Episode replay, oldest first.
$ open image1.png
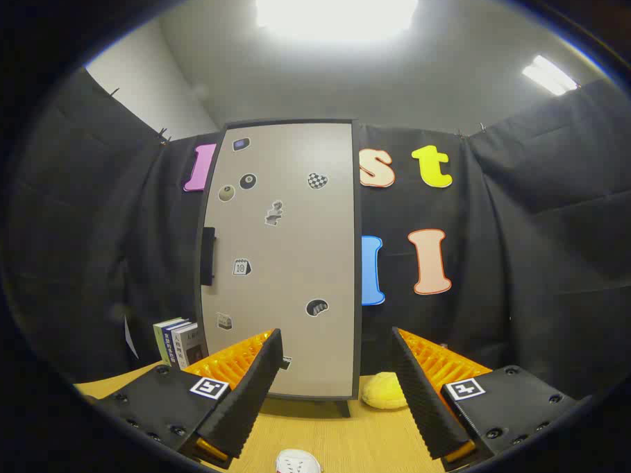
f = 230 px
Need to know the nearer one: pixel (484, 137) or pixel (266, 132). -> pixel (266, 132)
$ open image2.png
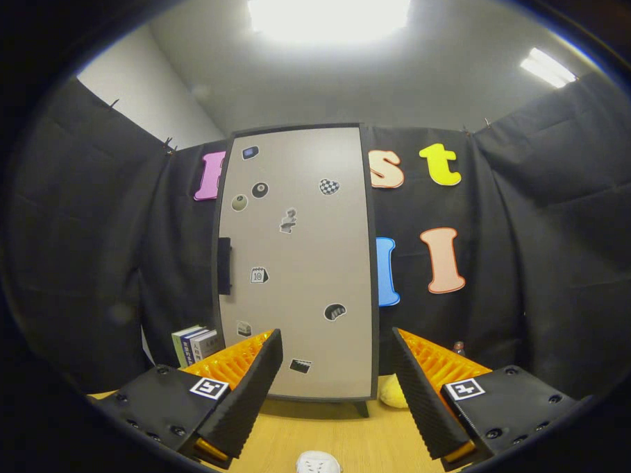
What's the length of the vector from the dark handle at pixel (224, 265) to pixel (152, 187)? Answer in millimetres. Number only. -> 1057
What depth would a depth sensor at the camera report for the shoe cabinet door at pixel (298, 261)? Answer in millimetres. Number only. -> 486
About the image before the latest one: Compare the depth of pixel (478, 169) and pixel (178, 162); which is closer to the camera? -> pixel (478, 169)
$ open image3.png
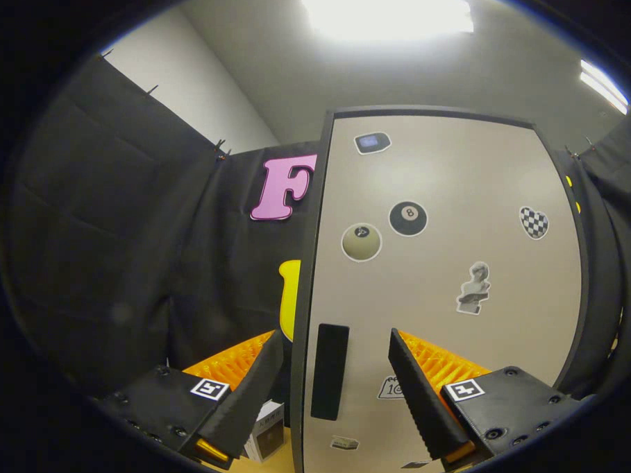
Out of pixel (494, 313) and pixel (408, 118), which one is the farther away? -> pixel (408, 118)
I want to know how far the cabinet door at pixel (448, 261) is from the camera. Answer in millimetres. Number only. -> 206
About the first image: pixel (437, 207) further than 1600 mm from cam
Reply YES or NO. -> NO
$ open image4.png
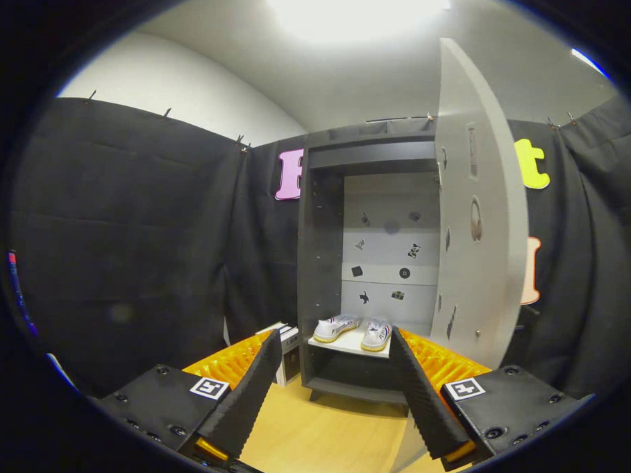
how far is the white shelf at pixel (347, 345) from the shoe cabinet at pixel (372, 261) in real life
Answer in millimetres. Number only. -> 350
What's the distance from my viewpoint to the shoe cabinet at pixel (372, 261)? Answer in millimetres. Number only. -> 773
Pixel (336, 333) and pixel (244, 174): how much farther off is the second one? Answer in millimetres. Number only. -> 600
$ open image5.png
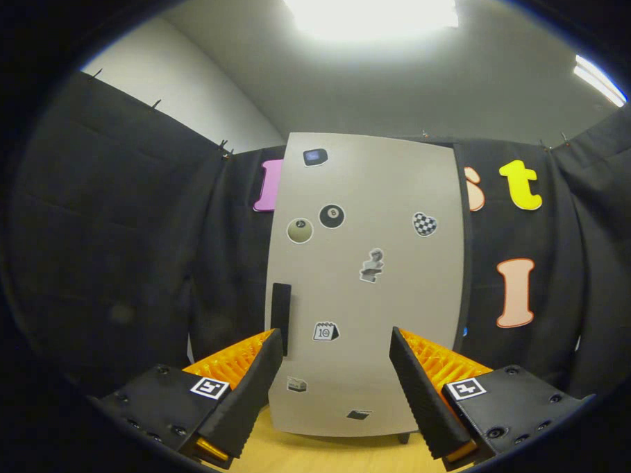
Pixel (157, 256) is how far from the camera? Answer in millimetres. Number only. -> 913
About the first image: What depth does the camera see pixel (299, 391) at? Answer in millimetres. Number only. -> 424
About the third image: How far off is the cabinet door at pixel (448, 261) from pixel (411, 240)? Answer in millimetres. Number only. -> 48
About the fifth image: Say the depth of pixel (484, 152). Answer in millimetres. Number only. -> 739
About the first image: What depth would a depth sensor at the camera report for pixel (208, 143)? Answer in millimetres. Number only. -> 1096
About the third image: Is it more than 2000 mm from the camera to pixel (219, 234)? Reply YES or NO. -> NO
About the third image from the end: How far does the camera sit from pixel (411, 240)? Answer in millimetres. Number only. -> 227
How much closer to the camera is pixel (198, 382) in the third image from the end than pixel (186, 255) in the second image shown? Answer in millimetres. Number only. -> 995
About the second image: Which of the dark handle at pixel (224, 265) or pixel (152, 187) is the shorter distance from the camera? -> dark handle at pixel (224, 265)
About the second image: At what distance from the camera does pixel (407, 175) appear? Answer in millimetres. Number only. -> 1011
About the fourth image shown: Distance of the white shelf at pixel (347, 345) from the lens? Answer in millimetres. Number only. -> 539
